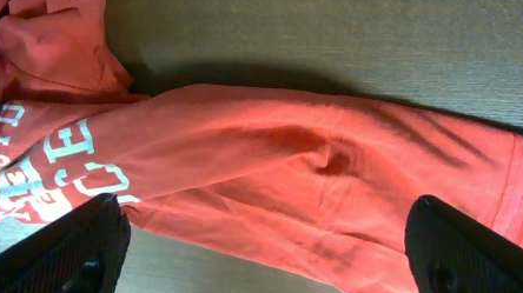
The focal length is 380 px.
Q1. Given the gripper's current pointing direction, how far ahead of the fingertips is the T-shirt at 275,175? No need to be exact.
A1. 21 centimetres

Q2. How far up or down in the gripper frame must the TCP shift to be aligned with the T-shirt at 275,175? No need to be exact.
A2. 12 centimetres down

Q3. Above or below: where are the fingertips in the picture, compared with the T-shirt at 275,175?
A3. below

